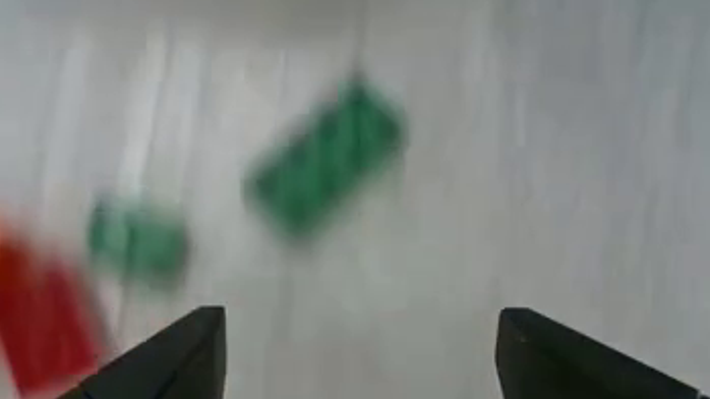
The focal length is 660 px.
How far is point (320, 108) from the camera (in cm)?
27.8
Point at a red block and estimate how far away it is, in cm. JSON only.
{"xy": [43, 318], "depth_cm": 24.1}
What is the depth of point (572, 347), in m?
0.087
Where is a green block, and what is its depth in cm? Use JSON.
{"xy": [346, 145], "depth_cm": 25.6}
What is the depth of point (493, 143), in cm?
28.0
